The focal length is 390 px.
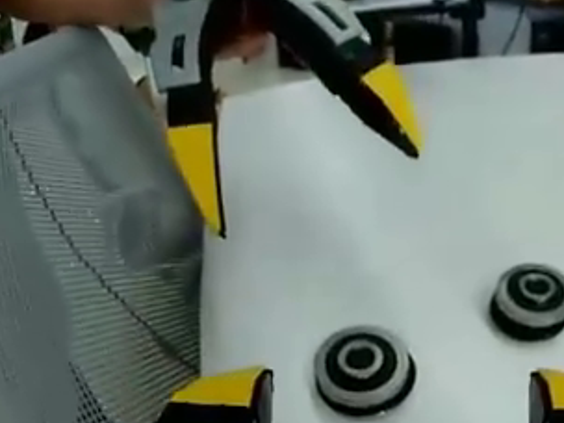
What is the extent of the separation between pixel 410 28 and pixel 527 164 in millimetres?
2472

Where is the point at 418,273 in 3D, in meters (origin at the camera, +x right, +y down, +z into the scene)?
(0.078, 0.037, 0.217)

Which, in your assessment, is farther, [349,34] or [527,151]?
[527,151]

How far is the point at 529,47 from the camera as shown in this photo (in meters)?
1.626

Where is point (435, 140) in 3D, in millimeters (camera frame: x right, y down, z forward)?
(146, -69, 355)

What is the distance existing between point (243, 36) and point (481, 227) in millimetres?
198

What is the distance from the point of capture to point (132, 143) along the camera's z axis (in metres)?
0.317

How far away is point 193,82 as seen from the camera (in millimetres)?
181

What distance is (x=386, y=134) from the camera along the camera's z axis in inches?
7.32

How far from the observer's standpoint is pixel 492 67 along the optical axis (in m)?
0.546

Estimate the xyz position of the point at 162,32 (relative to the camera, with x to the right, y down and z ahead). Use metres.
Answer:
(-0.069, -0.091, 0.189)

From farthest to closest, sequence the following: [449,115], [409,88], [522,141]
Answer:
[409,88] > [449,115] > [522,141]

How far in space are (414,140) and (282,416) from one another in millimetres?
144

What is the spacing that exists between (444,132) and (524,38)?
6.123ft

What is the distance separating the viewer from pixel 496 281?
0.643 ft

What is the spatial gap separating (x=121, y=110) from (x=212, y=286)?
17.4 cm

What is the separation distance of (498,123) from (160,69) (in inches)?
13.57

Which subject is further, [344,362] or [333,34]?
[333,34]

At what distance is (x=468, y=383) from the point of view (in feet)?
0.497

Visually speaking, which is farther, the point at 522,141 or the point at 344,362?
the point at 522,141

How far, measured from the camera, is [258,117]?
48.4cm

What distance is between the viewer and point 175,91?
0.183 metres

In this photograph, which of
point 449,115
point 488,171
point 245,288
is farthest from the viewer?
point 449,115
